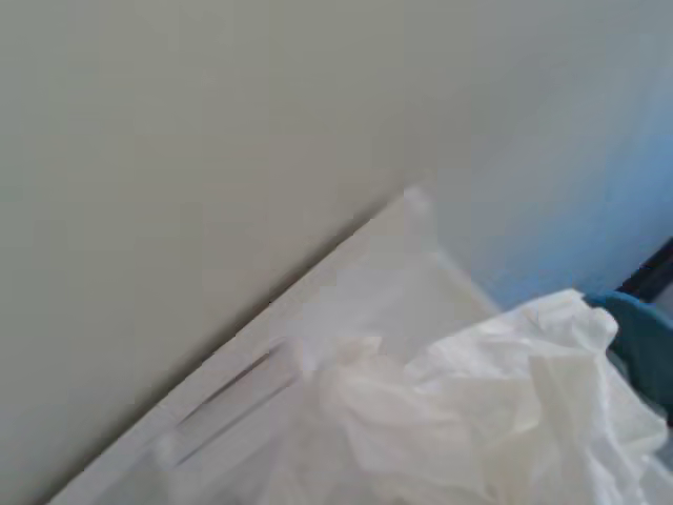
The distance from the camera to the spot at (388, 330) is 0.445 m.
